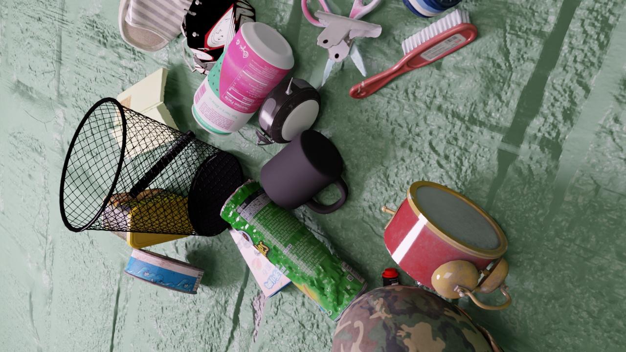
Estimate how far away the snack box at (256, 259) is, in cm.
70.7
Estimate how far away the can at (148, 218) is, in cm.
80.0
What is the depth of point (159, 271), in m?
0.763
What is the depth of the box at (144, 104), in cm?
84.1
